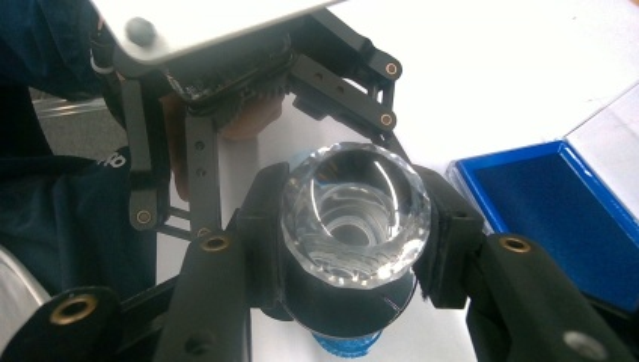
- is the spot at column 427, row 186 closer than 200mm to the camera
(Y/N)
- Y
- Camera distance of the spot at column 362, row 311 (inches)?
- ~3.4in
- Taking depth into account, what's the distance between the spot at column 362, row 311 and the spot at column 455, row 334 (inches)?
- ~4.5in
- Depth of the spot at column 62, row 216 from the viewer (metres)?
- ~0.233m
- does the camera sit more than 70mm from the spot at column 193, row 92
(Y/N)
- Y
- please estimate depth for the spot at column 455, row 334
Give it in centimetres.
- ~17.1cm
